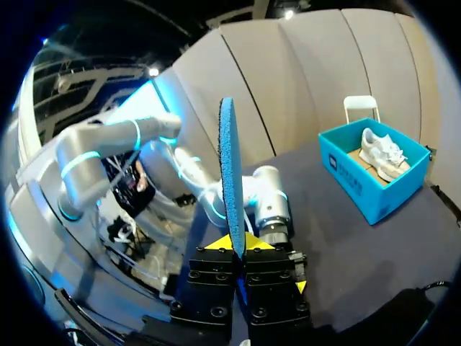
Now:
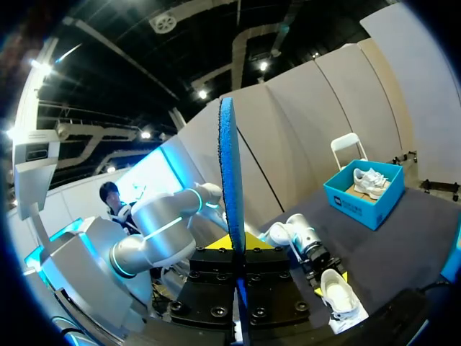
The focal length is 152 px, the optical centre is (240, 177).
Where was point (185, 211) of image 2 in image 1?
[109, 143]
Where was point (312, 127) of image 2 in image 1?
[327, 77]
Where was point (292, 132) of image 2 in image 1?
[302, 77]
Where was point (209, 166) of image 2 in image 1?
[202, 101]
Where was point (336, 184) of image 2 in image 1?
[337, 139]
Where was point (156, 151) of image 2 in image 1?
[148, 84]
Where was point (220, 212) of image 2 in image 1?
[172, 148]
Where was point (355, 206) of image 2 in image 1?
[354, 178]
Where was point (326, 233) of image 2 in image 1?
[305, 202]
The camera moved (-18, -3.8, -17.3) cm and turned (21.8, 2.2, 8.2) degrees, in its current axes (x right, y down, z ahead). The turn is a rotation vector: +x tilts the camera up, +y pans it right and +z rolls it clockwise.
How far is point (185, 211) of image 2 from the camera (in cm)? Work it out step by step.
In image 1: (109, 143)
Lens distortion: too large to triangulate
Estimated depth ≈ 43.6 cm
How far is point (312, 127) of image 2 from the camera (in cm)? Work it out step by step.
In image 1: (327, 77)
Lens distortion: too large to triangulate
Estimated depth ≈ 179.9 cm
